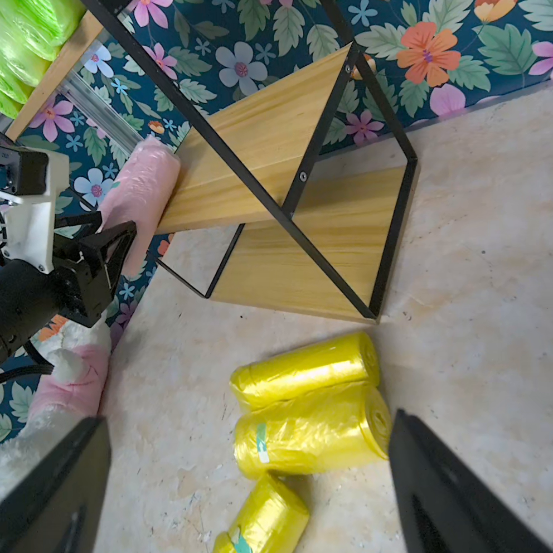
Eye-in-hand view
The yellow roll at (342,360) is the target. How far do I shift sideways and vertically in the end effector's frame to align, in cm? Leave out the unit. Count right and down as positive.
(+8.8, +15.9)

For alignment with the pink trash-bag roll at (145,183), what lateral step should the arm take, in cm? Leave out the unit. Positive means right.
-10.9

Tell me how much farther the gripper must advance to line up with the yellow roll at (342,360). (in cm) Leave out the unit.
18.1

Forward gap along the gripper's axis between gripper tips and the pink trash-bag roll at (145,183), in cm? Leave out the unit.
33.4

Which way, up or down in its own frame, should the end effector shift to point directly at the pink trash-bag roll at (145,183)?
down

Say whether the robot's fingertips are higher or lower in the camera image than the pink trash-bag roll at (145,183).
lower

